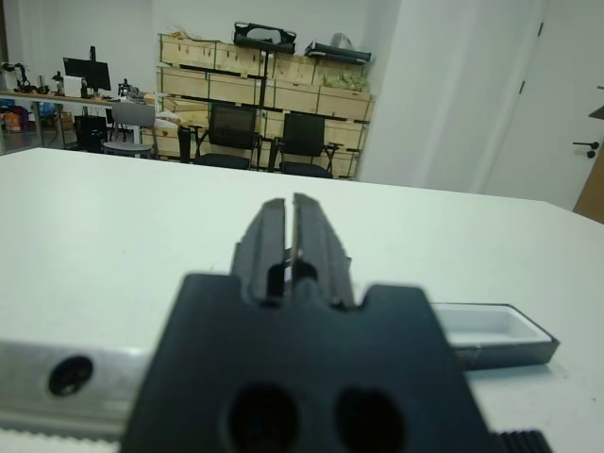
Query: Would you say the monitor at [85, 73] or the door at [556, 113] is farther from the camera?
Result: monitor
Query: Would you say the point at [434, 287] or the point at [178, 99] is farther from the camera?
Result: point at [178, 99]
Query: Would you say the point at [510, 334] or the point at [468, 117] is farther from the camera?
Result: point at [468, 117]
